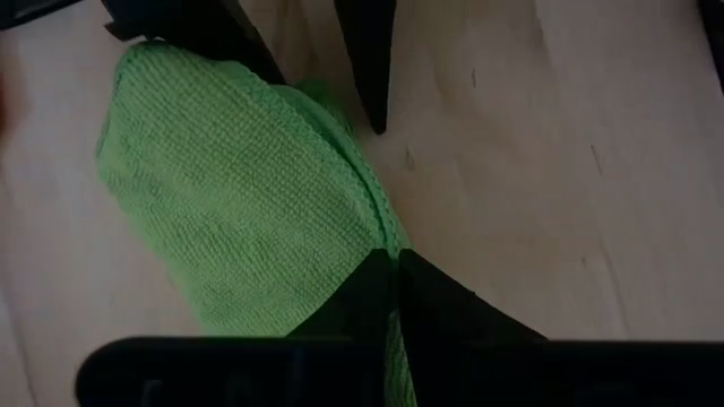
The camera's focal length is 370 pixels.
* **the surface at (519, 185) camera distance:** 15.7 centimetres.
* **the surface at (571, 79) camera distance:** 15.3 centimetres.
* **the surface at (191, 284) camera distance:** 14.0 centimetres.
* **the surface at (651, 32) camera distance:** 14.9 centimetres.
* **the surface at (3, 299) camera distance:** 18.3 centimetres.
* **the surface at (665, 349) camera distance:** 3.5 centimetres.
